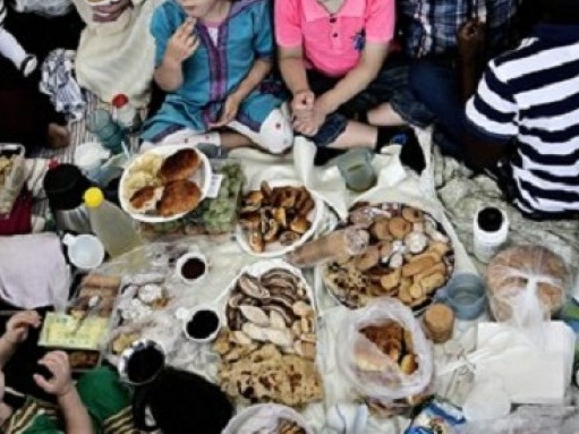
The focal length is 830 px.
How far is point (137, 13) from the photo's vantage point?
2.48 metres

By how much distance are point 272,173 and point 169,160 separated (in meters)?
0.30

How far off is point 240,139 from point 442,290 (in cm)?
79

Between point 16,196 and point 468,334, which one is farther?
point 16,196

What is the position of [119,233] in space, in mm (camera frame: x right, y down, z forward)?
(-429, 43, 2107)

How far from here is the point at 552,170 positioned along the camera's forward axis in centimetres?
195

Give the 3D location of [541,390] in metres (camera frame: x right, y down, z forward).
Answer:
(0.52, 0.36, 1.72)

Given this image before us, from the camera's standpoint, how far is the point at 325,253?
2.01 metres

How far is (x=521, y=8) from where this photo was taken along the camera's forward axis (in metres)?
2.21

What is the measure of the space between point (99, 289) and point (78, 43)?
1.02m

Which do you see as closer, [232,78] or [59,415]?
[59,415]

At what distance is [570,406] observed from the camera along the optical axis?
1724mm

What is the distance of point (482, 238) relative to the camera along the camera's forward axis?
1.92 meters

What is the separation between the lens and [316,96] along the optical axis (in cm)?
236

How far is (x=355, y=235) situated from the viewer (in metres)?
2.01

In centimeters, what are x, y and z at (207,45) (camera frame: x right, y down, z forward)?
(-22, -47, 229)

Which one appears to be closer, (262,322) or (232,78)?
(262,322)

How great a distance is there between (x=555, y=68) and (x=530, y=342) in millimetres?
577

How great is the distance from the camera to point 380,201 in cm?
214

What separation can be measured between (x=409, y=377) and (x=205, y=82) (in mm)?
1056

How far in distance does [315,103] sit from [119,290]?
74 centimetres
